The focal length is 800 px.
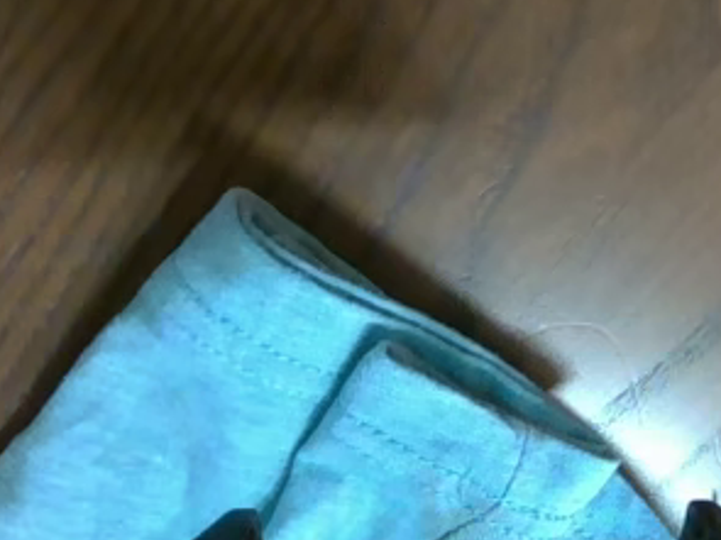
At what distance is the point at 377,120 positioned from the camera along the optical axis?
0.153m

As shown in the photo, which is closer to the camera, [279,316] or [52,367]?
[279,316]

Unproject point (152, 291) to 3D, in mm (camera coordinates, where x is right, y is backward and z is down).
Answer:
(-37, -148, 4)

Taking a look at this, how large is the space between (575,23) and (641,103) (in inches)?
0.82

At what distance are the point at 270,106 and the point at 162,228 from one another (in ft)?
0.103

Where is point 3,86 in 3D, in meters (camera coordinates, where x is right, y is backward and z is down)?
(-0.063, -0.151, -0.033)

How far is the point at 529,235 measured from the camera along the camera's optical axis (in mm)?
159

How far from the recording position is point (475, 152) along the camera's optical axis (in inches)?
6.08

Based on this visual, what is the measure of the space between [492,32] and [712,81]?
46 millimetres

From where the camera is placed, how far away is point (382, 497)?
0.161m

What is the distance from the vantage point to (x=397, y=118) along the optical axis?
153 millimetres

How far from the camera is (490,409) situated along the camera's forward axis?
0.146 m

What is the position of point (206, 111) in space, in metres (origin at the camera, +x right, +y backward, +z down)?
(-0.028, -0.152, -0.029)

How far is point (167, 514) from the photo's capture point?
16.6 cm

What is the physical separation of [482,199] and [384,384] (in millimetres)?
42

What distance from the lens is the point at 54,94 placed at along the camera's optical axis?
15.1 cm

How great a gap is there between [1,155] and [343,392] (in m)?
0.076

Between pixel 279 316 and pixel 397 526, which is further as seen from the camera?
pixel 397 526

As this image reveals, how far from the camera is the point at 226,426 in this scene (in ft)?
0.521

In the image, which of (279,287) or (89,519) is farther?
(89,519)

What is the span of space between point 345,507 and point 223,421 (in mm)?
31
